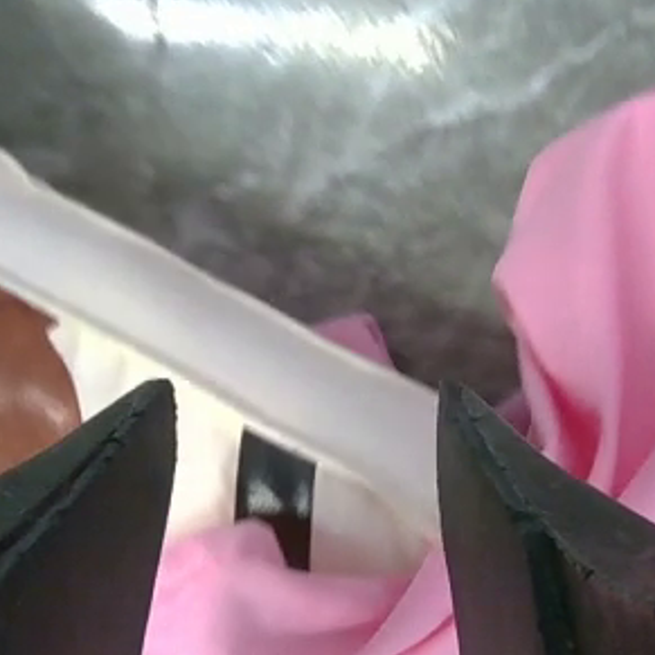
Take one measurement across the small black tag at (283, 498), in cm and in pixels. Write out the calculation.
True size: about 1.8 cm
Opposite edges: (234, 495), (313, 501)
Size in the image = sqrt((313 - 234)^2 + (501 - 495)^2) = 79 px
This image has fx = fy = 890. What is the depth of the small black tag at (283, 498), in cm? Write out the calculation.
Distance from the camera = focal length * true size / size in the image = 890 * 1.8 / 79 = 20.3 cm
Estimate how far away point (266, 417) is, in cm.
20.4
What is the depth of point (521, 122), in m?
0.297
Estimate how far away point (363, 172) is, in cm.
31.4
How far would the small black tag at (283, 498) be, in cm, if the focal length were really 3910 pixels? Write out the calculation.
Distance from the camera = focal length * true size / size in the image = 3910 * 1.8 / 79 = 89.1 cm
